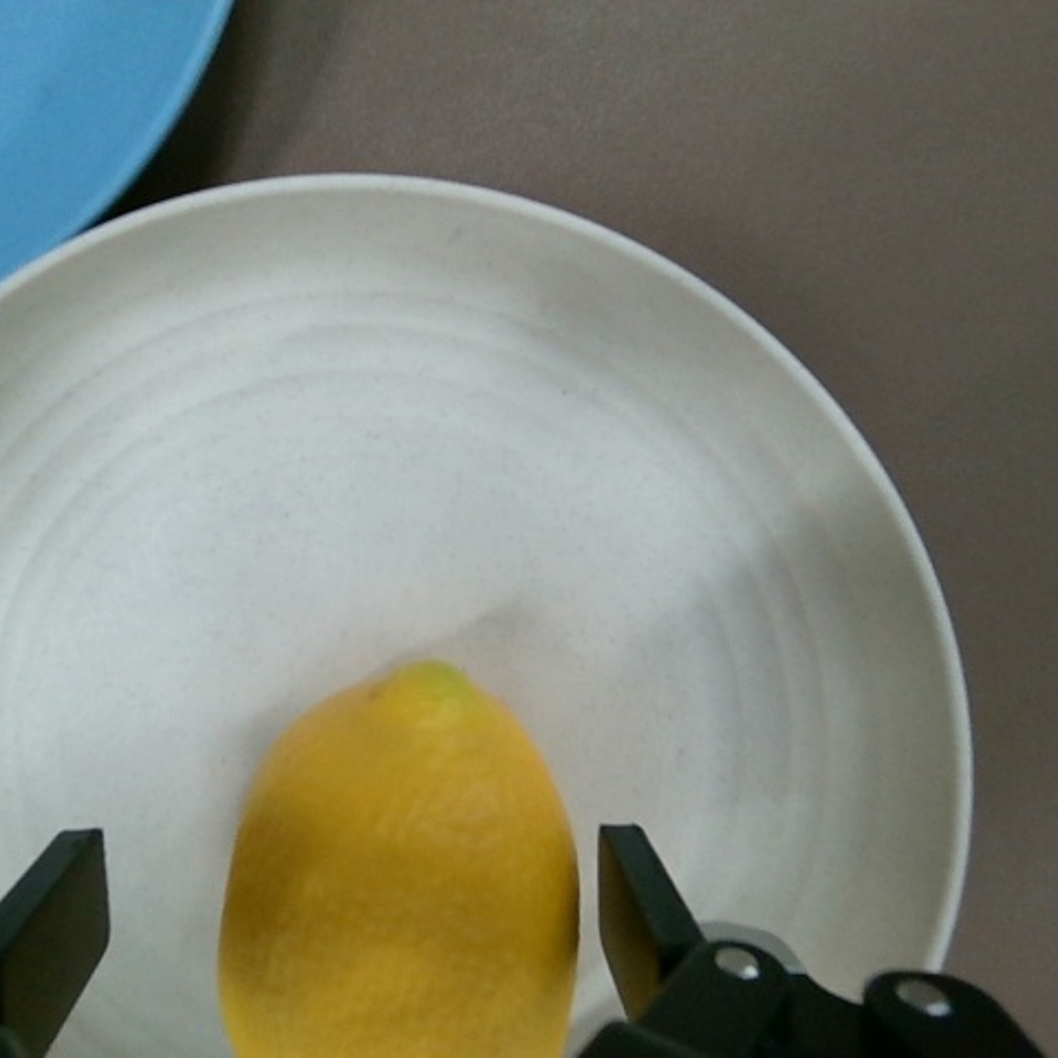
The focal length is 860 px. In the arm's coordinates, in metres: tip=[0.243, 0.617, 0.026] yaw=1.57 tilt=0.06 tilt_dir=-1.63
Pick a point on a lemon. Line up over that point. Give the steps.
Lemon: pixel (400, 865)
Where the gripper would land: (352, 842)
Offset right in the picture ~ 0.011 m
Offset up in the picture ~ 0.016 m (as if seen from straight overhead; perspective puts the point's pixel below the landing spot)
Picture right, in the arm's axes = (cos(yaw), sin(yaw)) = (cos(1.57), sin(1.57)) = (0.001, 1.000)
Picture up, in the arm's axes = (-sin(yaw), cos(yaw)) = (-1.000, 0.001)
Move = offset right * picture right + offset up * picture up = 0.011 * (0.001, 1.000) + 0.016 * (-1.000, 0.001) = (-0.016, 0.011) m
Target = tip + move = (0.243, 0.617) + (-0.016, 0.011) = (0.227, 0.628) m
Distance to move = sqrt((-0.016)**2 + 0.011**2) = 0.019 m
Lined up before the move (within 0.02 m)? 0.019 < 0.02, so yes
